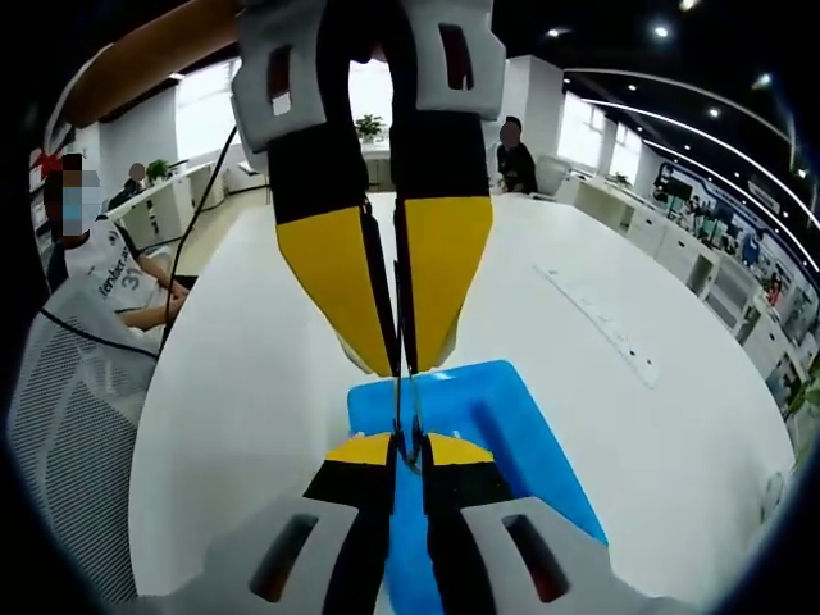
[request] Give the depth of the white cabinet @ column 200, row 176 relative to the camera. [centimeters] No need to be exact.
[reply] Around 261 cm
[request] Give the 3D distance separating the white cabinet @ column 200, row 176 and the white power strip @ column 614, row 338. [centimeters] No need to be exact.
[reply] Around 450 cm
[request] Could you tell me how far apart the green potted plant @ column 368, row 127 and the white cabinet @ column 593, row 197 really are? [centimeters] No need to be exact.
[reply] Around 261 cm
